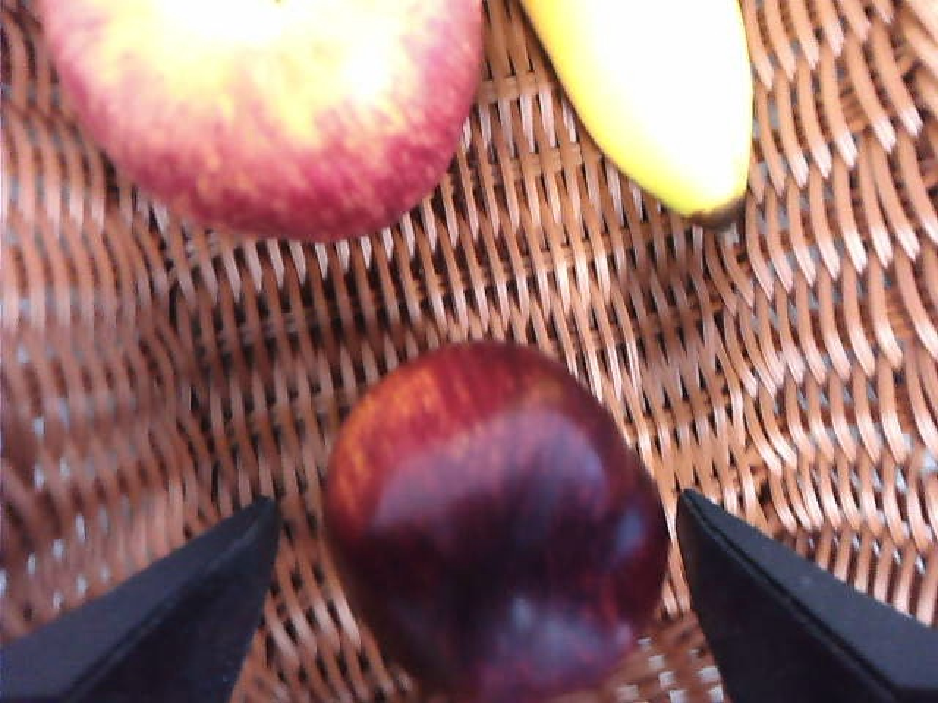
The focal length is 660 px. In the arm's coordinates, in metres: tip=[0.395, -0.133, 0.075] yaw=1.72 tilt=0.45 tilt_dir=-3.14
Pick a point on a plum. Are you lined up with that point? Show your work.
Plum: pixel (490, 511)
Where the gripper would land: (485, 512)
Offset right in the image ≈ -0.001 m
Offset up in the image ≈ 0.004 m
Image right, in the arm's axes = (cos(yaw), sin(yaw)) = (cos(1.72), sin(1.72)) = (-0.149, 0.989)
Image up, in the arm's axes = (-sin(yaw), cos(yaw)) = (-0.989, -0.149)
Move = offset right × image right + offset up × image up = -0.001 × (-0.149, 0.989) + 0.004 × (-0.989, -0.149) = (-0.004, -0.002) m
Target = tip + move = (0.395, -0.133) + (-0.004, -0.002) = (0.391, -0.135) m
Length of the move = √((-0.004)² + (-0.002)²) = 0.004 m
Lined up (within 0.02 m)? 0.004 < 0.02, so yes
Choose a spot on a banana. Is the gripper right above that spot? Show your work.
Banana: pixel (645, 88)
Where the gripper would land: (485, 512)
Offset right in the image ≈ 0.031 m
Offset up in the image ≈ 0.081 m
Image right, in the arm's axes = (cos(yaw), sin(yaw)) = (cos(1.72), sin(1.72)) = (-0.149, 0.989)
Image up, in the arm's axes = (-sin(yaw), cos(yaw)) = (-0.989, -0.149)
Move = offset right × image right + offset up × image up = 0.031 × (-0.149, 0.989) + 0.081 × (-0.989, -0.149) = (-0.085, 0.019) m
Target = tip + move = (0.395, -0.133) + (-0.085, 0.019) = (0.310, -0.114) m
Length of the move = √((-0.085)² + 0.019²) = 0.087 m
Lined up (within 0.02 m)? 0.087 ≥ 0.02, so no
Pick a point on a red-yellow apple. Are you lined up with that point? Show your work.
Red-yellow apple: pixel (264, 103)
Where the gripper would land: (485, 512)
Offset right in the image ≈ -0.033 m
Offset up in the image ≈ 0.063 m
Image right, in the arm's axes = (cos(yaw), sin(yaw)) = (cos(1.72), sin(1.72)) = (-0.149, 0.989)
Image up, in the arm's axes = (-sin(yaw), cos(yaw)) = (-0.989, -0.149)
Move = offset right × image right + offset up × image up = -0.033 × (-0.149, 0.989) + 0.063 × (-0.989, -0.149) = (-0.057, -0.042) m
Target = tip + move = (0.395, -0.133) + (-0.057, -0.042) = (0.338, -0.175) m
Length of the move = √((-0.057)² + (-0.042)²) = 0.071 m
Lined up (within 0.02 m)? 0.071 ≥ 0.02, so no
